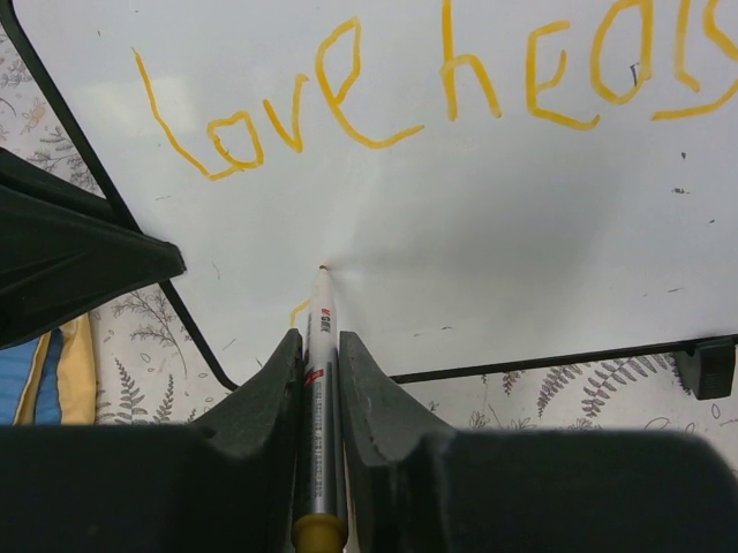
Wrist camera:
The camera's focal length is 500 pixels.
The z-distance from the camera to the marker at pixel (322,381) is 0.122 m.
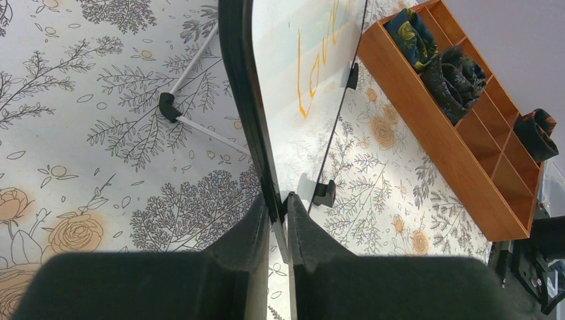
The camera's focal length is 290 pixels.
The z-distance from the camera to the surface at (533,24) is 0.554 m.
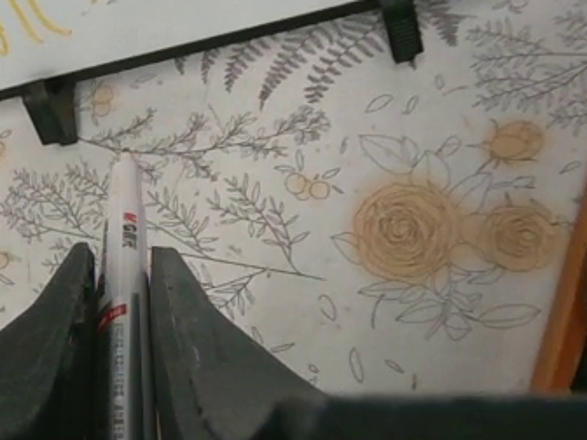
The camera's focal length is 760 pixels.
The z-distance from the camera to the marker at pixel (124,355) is 0.112 m.
